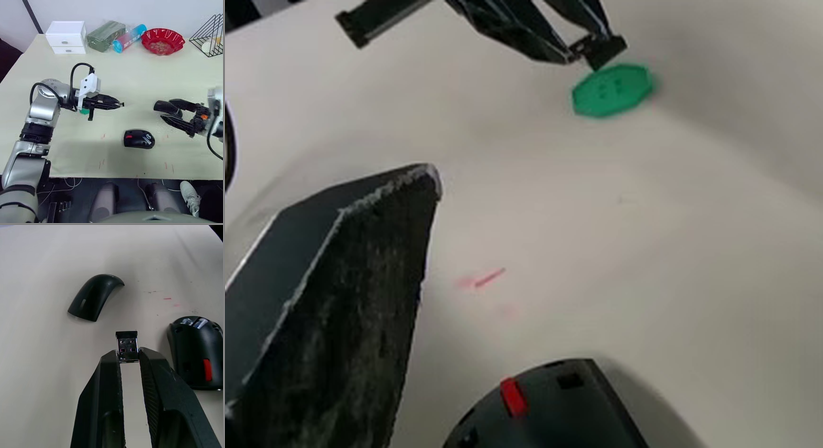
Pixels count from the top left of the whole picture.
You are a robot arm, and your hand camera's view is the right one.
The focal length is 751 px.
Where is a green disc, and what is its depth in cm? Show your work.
Location: (613, 90)
Edge pixels: (571, 104), (652, 77)
Span in pixels = sqrt((652 - 571)**2 + (104 - 77)**2) = 85 px
Actual span ~ 4.7 cm
Distance from the camera = focal length * actual span / span in pixels = 751 * 4.7 / 85 = 41.5 cm
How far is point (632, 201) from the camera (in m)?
0.336
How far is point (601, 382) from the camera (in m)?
0.237
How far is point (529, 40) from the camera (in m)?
0.237
